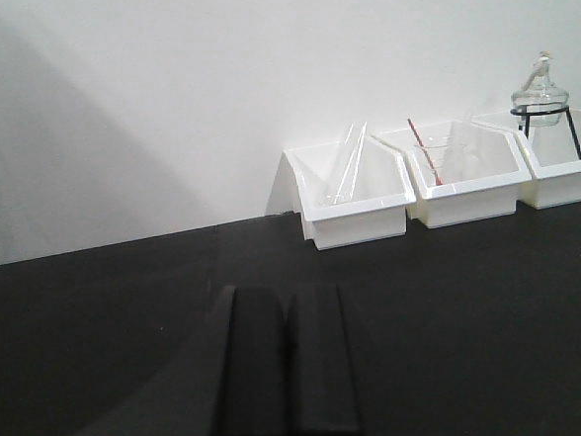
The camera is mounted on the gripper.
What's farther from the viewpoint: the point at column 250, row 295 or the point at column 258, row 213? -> The point at column 258, row 213 is farther.
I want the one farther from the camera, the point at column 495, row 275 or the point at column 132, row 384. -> The farther one is the point at column 495, row 275.
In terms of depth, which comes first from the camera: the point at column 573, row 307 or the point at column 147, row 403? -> The closer one is the point at column 147, row 403.
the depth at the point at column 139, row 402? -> It's roughly 3.0 inches from the lens.
